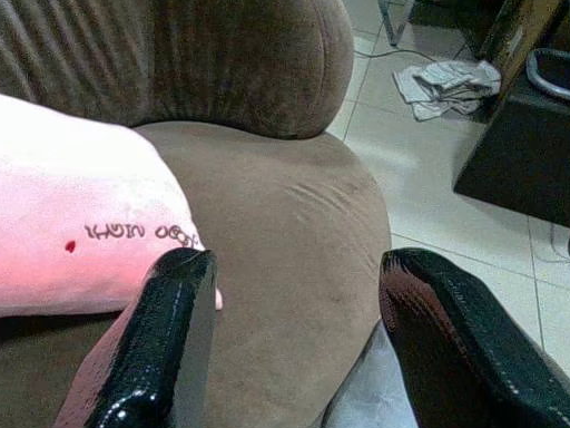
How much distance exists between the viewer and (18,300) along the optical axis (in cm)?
35.1

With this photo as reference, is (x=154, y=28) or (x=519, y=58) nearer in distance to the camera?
(x=154, y=28)

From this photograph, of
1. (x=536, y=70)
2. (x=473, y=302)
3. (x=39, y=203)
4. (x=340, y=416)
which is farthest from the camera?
(x=536, y=70)

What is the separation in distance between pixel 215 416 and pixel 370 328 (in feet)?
0.690

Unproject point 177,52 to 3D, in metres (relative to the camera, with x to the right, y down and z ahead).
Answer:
(-0.161, -0.240, 0.679)

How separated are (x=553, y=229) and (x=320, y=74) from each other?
0.890m

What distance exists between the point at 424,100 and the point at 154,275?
1556mm

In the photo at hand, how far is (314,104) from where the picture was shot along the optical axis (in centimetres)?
72.6

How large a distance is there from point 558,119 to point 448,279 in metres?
1.161

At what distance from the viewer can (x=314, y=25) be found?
66.0 cm

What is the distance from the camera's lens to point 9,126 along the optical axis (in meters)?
0.386

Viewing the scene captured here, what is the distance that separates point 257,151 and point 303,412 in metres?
0.399

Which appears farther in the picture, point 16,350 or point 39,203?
point 16,350

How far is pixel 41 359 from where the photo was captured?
1.422 ft

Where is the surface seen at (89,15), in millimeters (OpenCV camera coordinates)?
(-260, -264, 598)

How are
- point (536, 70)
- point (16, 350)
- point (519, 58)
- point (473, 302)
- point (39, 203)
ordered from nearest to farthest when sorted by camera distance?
1. point (473, 302)
2. point (39, 203)
3. point (16, 350)
4. point (536, 70)
5. point (519, 58)

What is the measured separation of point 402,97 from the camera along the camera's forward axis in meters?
1.533

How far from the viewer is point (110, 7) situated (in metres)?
0.611

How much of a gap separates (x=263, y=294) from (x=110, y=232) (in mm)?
200

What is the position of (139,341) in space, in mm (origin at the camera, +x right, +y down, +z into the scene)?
(-20, 18, 61)

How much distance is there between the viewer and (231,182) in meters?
0.648

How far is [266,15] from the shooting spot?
0.652 meters

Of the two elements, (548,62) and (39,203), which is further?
(548,62)
